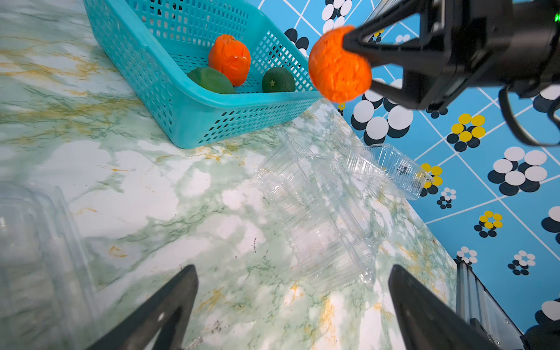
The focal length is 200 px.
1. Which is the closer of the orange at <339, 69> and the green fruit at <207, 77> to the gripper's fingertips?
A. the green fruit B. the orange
B.
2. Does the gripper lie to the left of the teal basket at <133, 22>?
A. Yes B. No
B.
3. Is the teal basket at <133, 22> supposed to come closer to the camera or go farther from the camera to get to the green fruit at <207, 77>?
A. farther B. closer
A.
